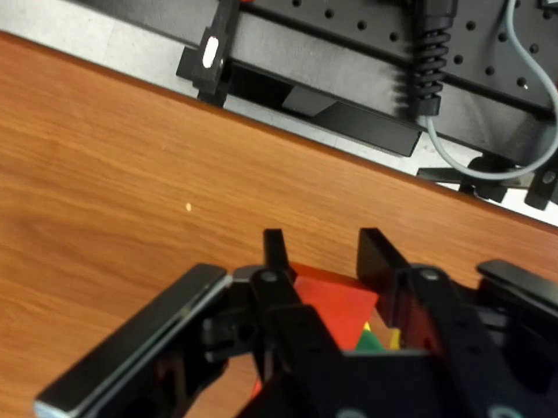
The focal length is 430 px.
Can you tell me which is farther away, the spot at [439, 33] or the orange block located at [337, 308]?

the spot at [439, 33]

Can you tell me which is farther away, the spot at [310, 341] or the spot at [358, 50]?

the spot at [358, 50]

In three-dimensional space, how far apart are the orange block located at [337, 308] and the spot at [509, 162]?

10.4 inches

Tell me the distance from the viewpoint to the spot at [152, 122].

12.5 inches

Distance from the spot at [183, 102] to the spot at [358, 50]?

5.4 inches

